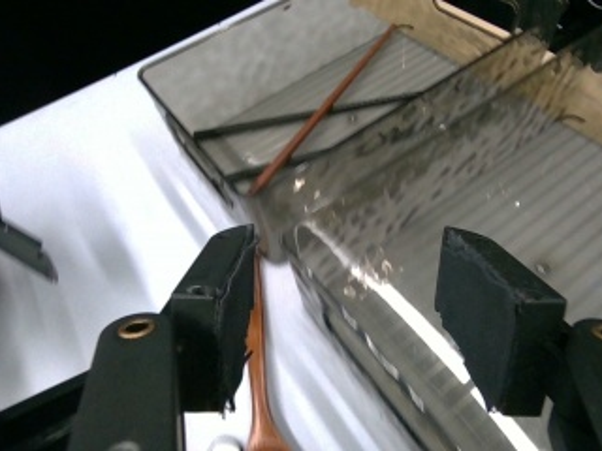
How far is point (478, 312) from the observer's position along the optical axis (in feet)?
0.271

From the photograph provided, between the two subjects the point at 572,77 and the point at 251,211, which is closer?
the point at 251,211

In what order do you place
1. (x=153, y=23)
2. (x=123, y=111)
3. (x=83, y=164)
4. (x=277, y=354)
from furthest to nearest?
(x=153, y=23) > (x=123, y=111) > (x=83, y=164) > (x=277, y=354)

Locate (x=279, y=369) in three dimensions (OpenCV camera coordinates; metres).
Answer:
(-0.012, 0.083, 0.234)

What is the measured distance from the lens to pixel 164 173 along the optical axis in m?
0.336

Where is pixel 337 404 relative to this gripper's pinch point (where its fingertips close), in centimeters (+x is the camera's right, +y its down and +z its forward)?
(0.9, 9.0, 10.7)

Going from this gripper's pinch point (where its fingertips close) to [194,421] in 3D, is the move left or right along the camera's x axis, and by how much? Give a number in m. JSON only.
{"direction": "left", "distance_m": 0.069}

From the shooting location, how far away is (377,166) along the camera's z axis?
0.250 m

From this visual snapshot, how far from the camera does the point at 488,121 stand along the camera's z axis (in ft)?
0.794

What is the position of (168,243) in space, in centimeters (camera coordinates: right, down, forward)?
(-9.6, 1.3, 29.6)

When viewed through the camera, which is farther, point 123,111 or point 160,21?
point 160,21

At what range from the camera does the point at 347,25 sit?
369 millimetres

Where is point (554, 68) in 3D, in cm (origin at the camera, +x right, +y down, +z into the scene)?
(15.6, -9.7, 24.8)

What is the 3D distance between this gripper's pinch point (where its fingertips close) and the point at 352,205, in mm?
107

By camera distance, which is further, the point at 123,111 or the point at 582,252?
the point at 123,111

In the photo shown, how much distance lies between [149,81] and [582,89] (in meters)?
0.311

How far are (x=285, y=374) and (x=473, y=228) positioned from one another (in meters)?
0.151

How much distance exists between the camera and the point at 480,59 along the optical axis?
248 millimetres

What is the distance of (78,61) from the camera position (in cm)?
46.1

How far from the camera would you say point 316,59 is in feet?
1.228

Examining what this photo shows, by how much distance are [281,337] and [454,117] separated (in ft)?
0.594

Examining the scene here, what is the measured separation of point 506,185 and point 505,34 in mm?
132

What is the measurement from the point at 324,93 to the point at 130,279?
222mm

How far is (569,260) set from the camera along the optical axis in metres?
0.245

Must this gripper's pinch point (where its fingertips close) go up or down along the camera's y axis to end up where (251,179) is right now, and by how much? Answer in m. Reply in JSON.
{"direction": "up", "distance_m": 0.042}

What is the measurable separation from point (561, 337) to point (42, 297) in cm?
31.3

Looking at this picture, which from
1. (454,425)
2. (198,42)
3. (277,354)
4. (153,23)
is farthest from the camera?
(153,23)
